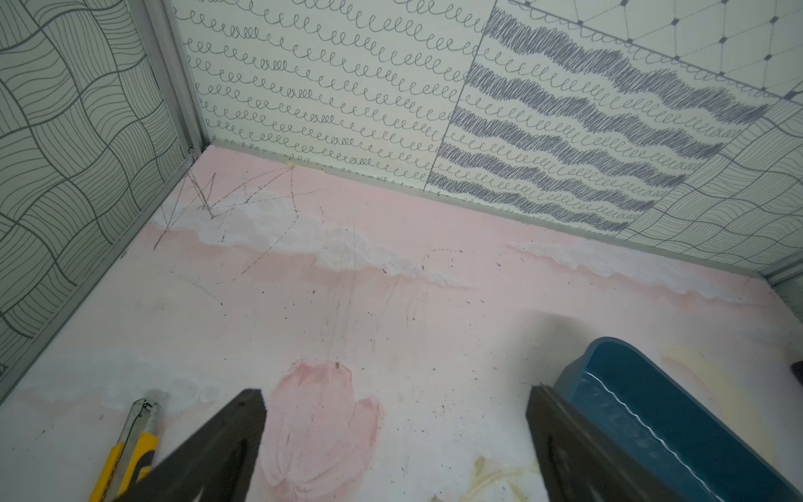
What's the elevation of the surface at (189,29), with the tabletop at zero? Approx. 5.5 in
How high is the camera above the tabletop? Approx. 12.3 in
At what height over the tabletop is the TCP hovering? Approx. 8.3 in
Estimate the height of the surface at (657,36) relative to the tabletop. Approx. 10.7 in
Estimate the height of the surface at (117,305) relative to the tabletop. Approx. 0.0 in
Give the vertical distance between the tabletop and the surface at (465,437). Approx. 0.0 in
